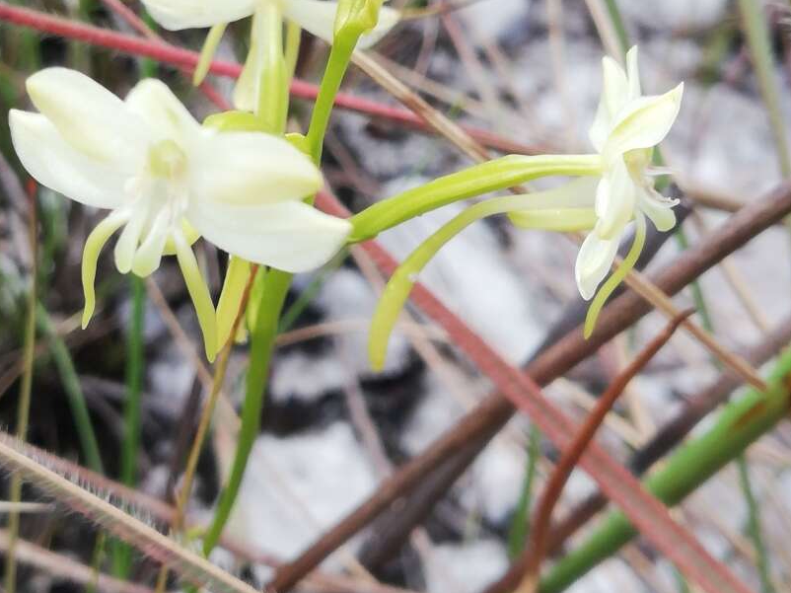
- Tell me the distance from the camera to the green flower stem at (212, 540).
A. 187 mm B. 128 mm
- B
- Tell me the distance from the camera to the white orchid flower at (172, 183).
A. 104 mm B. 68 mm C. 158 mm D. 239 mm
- A
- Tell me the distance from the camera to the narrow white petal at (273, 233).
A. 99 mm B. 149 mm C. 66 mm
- A
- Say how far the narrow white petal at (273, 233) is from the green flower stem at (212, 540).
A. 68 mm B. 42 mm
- B
